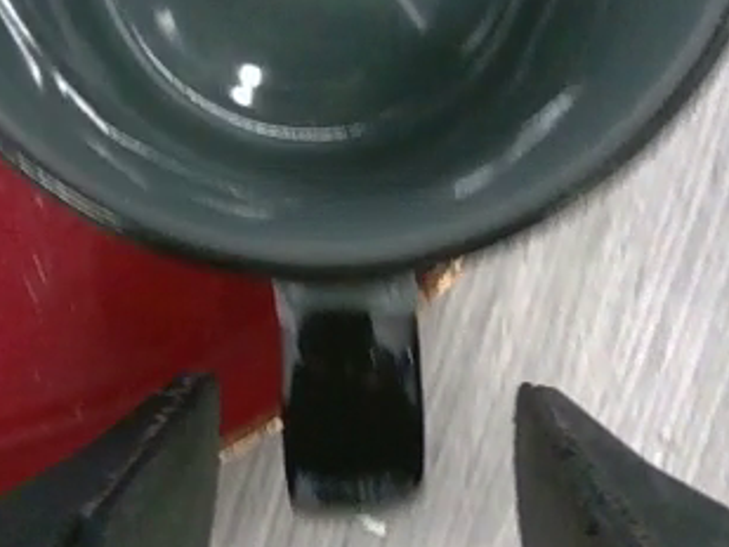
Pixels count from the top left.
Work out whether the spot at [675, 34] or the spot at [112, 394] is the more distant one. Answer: the spot at [112, 394]
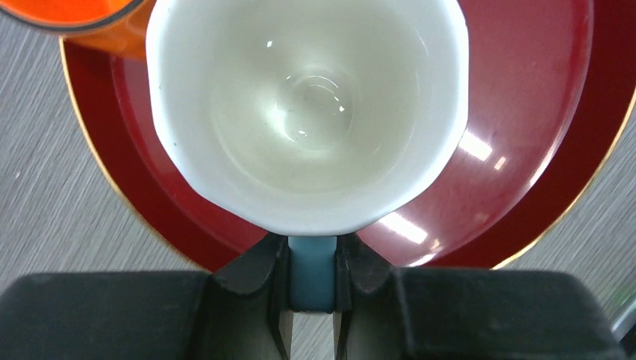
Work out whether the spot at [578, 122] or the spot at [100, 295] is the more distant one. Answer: the spot at [578, 122]
